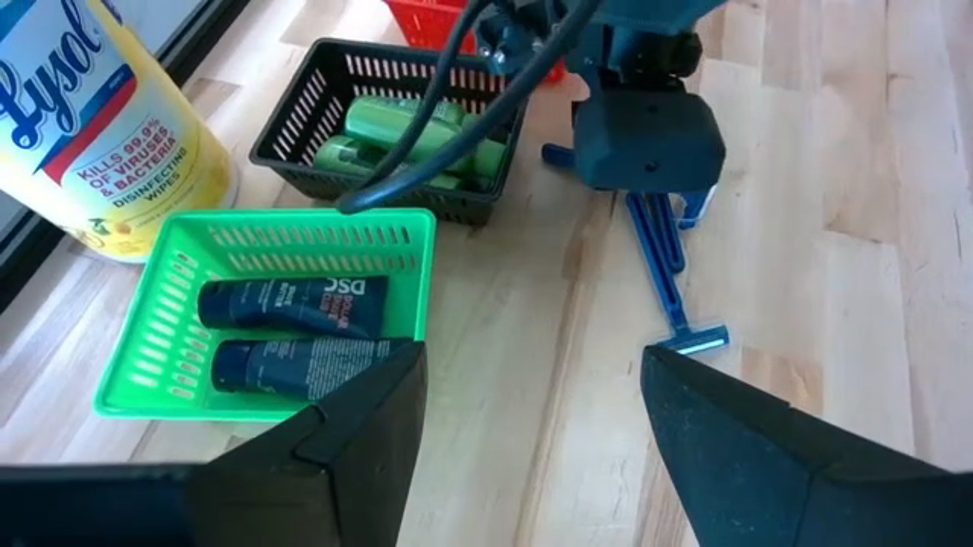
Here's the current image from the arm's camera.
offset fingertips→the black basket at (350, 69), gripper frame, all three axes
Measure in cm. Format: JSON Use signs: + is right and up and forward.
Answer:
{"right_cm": -11.1, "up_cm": 7.7, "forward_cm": 28.2}
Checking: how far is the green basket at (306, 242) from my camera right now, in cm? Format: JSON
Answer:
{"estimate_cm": 28.9}
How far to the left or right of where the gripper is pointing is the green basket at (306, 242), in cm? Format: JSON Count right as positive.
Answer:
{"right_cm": -11.9}
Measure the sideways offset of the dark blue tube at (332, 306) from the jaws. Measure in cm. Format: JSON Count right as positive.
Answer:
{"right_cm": -10.3}
